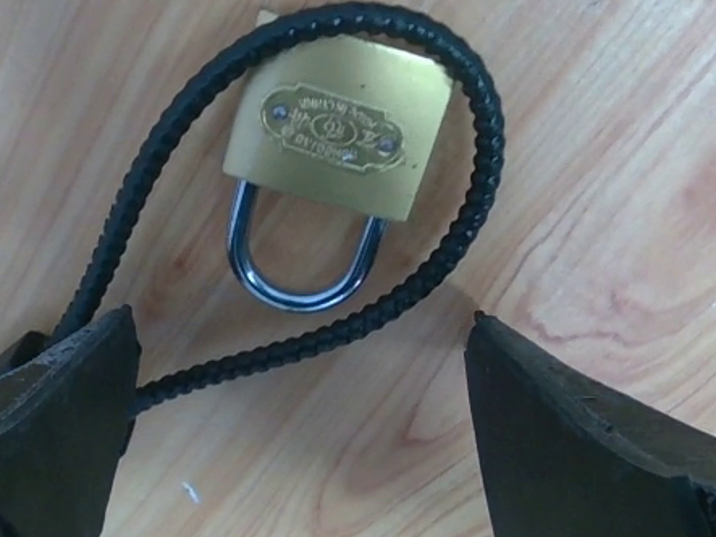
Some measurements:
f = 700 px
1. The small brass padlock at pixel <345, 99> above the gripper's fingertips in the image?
Yes
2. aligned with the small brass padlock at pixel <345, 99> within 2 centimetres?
No
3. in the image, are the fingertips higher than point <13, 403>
Yes
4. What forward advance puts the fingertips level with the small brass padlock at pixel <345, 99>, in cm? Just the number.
1.7
